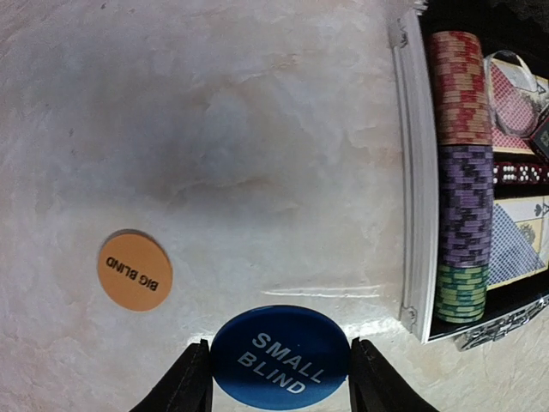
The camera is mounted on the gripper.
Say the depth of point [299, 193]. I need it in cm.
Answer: 17.4 cm, roughly.
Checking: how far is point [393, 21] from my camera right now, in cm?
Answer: About 16.9 cm from the camera.
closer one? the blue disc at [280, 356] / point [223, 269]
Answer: Looks like the blue disc at [280, 356].
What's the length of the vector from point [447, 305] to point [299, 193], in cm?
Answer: They're about 11.3 cm apart.
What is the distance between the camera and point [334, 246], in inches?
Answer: It's 7.1 in away.
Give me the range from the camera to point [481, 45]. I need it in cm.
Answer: Depth: 14.0 cm.
